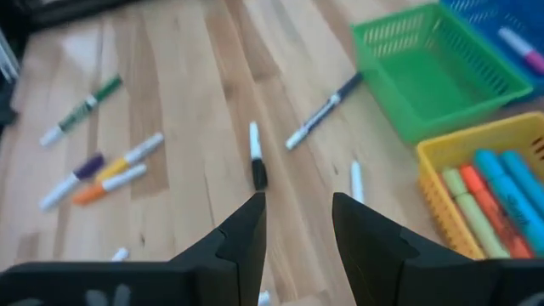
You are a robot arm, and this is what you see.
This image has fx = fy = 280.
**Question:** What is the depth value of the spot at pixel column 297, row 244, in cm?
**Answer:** 26.1 centimetres

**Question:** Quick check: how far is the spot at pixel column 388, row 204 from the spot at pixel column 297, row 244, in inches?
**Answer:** 3.8 inches

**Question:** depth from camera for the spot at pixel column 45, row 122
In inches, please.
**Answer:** 15.2 inches

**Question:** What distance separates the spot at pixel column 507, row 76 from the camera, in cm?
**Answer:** 25.9 centimetres

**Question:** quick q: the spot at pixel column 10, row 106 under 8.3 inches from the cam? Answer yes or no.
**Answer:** no

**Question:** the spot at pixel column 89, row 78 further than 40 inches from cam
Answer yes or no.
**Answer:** no

